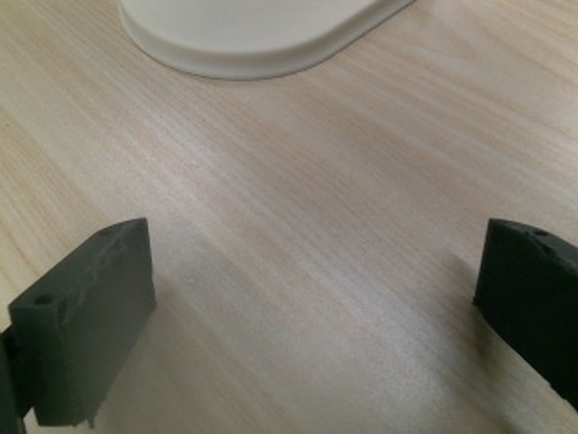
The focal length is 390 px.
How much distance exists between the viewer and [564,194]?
125 mm

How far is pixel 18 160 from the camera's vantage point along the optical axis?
0.414 ft

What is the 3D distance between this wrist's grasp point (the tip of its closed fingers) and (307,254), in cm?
0.4

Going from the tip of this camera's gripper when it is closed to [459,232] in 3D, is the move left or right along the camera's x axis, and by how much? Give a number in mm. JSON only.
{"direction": "right", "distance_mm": 44}

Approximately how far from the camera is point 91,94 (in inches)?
5.53

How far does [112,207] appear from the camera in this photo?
119mm

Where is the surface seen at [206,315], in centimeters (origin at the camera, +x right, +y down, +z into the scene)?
(-2.2, 2.6, 10.4)

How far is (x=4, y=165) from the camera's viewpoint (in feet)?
0.410

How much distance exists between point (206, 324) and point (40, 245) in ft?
0.182

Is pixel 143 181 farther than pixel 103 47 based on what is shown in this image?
No

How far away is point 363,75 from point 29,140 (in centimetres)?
12.0

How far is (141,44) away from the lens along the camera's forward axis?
0.152m

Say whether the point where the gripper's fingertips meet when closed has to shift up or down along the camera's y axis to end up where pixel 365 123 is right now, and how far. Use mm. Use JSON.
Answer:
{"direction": "up", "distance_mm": 39}

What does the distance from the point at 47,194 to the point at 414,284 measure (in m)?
0.114

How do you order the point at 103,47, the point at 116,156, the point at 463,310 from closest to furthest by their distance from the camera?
the point at 463,310 < the point at 116,156 < the point at 103,47

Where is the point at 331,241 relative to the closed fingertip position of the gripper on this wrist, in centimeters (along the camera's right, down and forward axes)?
(0.6, 0.1, 0.2)

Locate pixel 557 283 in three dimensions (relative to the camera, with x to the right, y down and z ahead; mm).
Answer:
(48, 12, 71)

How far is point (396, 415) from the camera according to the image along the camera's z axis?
0.308 ft

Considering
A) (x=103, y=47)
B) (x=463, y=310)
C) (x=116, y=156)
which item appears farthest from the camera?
(x=103, y=47)

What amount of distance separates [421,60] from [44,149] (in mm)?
140

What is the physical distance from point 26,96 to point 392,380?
153 mm

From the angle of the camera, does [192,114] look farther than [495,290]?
Yes

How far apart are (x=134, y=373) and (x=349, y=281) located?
0.060m

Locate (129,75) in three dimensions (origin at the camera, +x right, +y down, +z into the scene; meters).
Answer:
(-0.060, -0.053, 0.146)

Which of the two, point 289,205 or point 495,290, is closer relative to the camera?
point 495,290

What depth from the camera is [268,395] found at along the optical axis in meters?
0.095

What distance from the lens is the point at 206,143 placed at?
0.429 ft
